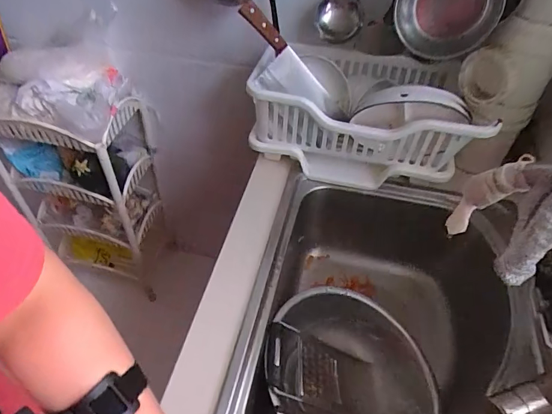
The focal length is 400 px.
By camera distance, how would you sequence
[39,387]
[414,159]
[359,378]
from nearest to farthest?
[39,387] → [359,378] → [414,159]

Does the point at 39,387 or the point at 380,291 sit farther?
the point at 380,291

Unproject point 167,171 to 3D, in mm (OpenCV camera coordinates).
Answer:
(-383, -123, 1377)

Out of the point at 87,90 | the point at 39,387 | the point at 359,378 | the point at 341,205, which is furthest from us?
the point at 87,90

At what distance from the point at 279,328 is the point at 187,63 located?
834 millimetres

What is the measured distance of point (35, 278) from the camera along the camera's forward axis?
29.2cm

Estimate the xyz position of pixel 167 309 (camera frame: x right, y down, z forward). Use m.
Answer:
(-0.424, 0.402, 1.522)

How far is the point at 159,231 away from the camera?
5.272 feet

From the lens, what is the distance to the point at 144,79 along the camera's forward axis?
1.319 meters

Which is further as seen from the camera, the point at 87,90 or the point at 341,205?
the point at 87,90

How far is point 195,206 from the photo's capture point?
1452mm

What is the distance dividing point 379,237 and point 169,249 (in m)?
0.980

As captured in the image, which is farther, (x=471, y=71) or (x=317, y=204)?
(x=317, y=204)

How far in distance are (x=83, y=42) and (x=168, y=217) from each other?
706 millimetres

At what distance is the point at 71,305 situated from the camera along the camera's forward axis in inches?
11.89

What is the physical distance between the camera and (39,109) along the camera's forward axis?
96.1cm

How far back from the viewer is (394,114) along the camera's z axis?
0.757 metres

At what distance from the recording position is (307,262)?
3.109ft

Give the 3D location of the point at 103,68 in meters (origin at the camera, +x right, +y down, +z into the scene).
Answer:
(-0.454, -0.364, 1.013)

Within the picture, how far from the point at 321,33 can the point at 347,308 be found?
1.800ft

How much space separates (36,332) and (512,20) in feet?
2.573

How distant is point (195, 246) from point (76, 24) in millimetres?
906

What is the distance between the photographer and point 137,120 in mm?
1196
